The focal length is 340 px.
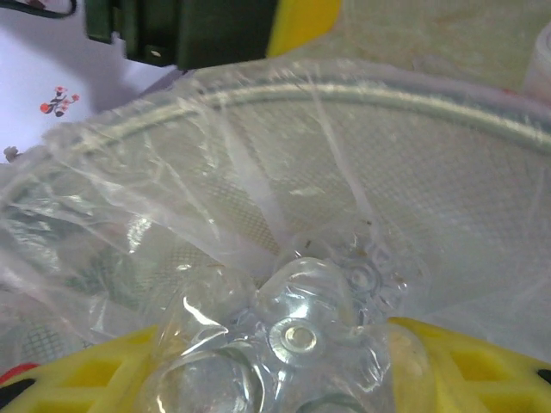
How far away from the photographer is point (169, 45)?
13.1 cm

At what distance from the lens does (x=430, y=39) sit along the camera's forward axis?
1.650ft

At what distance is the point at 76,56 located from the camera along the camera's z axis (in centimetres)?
60.6

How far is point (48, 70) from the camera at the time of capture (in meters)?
0.596

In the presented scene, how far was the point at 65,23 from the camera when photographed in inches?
22.42

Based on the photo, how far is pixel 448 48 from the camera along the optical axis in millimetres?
482

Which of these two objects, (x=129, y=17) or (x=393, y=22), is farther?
(x=393, y=22)

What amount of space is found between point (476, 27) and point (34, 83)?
73.9 centimetres

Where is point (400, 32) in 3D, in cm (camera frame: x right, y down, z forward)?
(19.7, -28.0, 53.2)

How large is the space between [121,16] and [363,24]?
1.791ft

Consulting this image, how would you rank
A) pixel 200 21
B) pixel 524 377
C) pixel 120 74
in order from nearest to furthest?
pixel 524 377 < pixel 200 21 < pixel 120 74

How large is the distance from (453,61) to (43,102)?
0.704 metres

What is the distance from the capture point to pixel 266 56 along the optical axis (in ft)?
0.417

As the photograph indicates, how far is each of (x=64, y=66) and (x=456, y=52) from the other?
2.166 ft

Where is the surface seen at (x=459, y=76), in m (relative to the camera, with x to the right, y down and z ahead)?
(0.246, -0.178, 0.450)

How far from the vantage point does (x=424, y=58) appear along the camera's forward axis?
19.14 inches

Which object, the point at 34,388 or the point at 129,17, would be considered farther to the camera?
the point at 129,17
